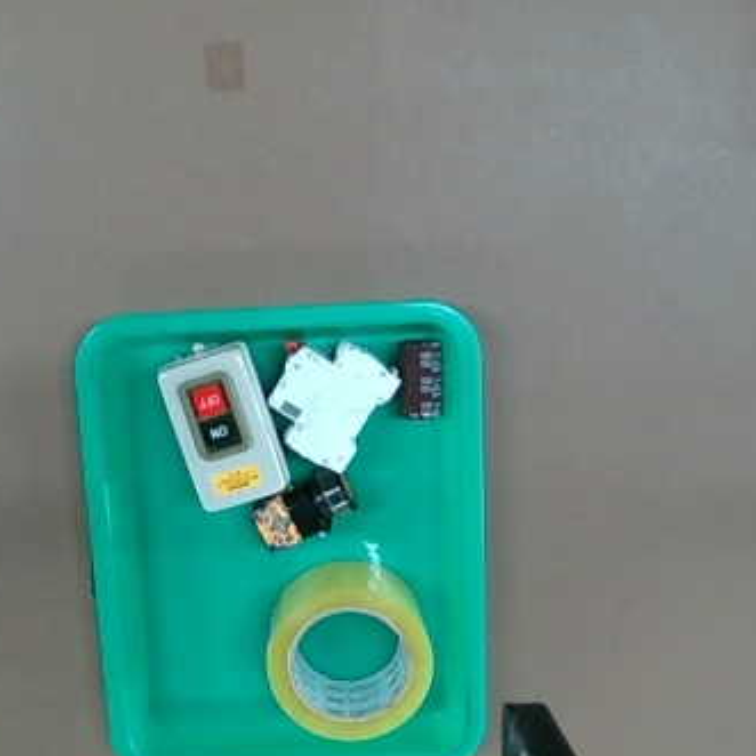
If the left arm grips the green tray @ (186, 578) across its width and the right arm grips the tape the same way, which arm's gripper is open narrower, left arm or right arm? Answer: right arm
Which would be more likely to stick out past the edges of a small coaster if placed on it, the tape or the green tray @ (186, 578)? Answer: the green tray
